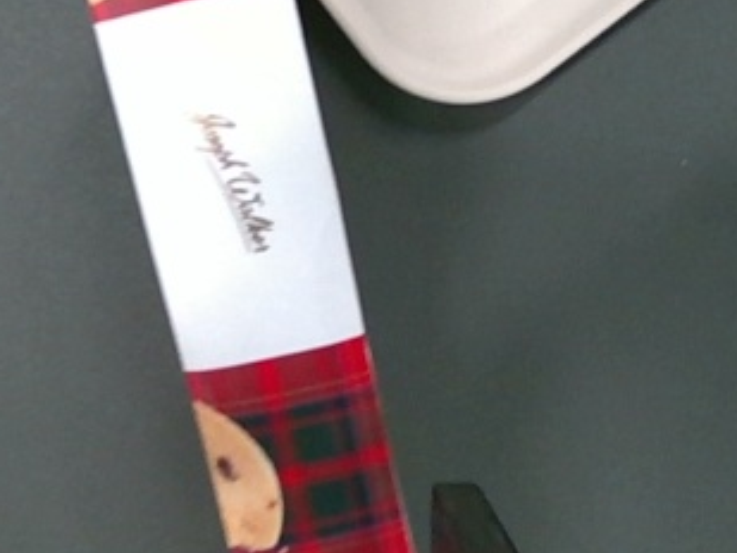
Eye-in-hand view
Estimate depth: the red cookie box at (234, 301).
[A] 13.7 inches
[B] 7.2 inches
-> B
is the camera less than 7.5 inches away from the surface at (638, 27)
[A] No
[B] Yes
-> A
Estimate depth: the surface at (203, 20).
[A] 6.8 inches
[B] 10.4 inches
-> A
